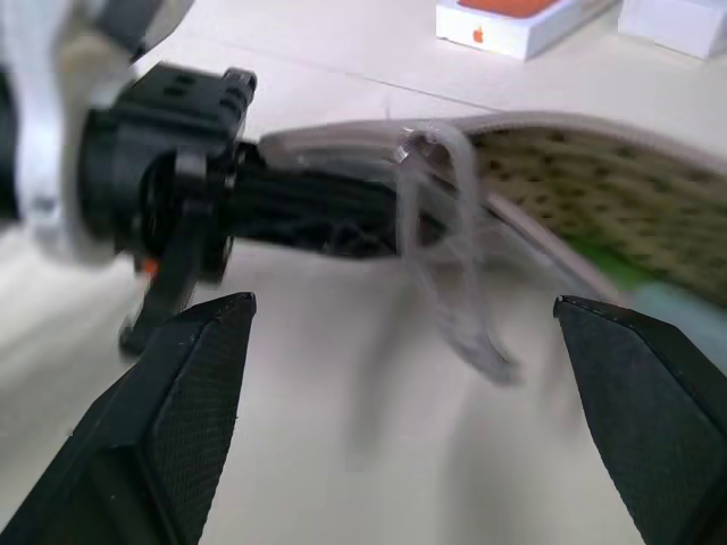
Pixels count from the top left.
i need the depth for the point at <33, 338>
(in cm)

Depth: 21.1cm.

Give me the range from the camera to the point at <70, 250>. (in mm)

Roughly 127mm from the viewpoint.

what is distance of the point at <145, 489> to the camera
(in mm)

It's roughly 58mm from the lens.

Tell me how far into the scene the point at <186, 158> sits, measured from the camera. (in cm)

The depth is 12.4cm.

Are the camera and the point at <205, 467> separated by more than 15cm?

No

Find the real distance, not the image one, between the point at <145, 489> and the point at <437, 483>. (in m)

My estimate is 0.116m.

